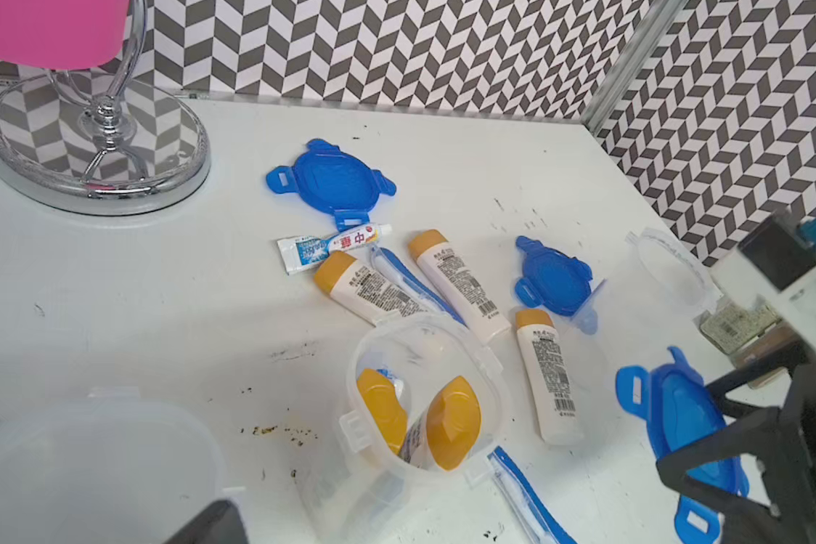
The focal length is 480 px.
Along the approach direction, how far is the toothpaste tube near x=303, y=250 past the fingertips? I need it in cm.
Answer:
approximately 30.6 centimetres
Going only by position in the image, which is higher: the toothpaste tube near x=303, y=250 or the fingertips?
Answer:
the toothpaste tube near x=303, y=250
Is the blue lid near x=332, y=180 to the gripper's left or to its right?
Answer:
left
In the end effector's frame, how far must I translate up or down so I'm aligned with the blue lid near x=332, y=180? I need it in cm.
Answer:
8.4 centimetres down
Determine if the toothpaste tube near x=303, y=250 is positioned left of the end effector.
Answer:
yes
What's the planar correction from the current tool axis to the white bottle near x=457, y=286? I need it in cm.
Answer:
0.2 centimetres left / 15.5 centimetres down
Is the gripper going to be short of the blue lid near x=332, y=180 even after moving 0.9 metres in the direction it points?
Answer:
no
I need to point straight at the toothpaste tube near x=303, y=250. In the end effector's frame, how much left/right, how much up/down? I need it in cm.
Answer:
13.4 centimetres left / 11.0 centimetres down
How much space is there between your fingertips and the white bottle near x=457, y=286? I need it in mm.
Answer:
approximately 358 millimetres
